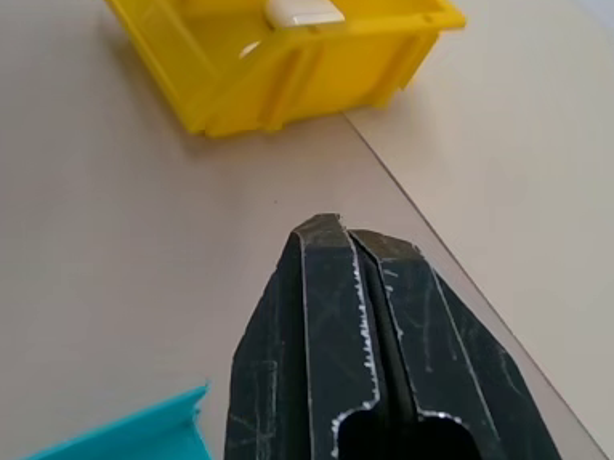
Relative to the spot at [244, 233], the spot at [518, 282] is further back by 5.7 centimetres.
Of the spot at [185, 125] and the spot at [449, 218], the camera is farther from the spot at [449, 218].
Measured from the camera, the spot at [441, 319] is 6.9 centimetres away.
